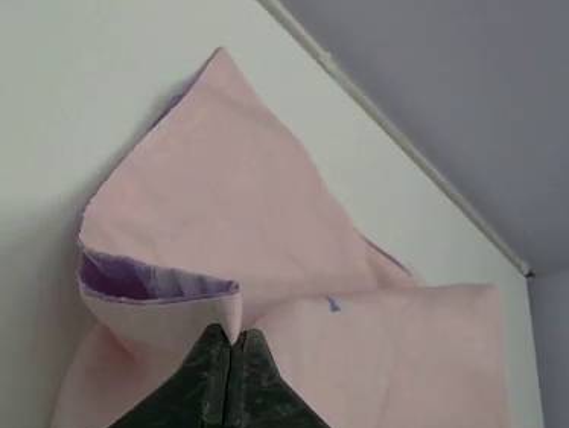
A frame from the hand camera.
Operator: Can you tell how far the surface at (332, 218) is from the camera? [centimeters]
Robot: 50.4 cm.
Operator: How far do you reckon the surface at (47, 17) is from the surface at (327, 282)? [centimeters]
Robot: 26.6 cm.
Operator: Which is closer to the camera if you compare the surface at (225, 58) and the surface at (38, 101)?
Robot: The surface at (38, 101).
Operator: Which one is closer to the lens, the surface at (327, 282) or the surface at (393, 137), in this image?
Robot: The surface at (327, 282).
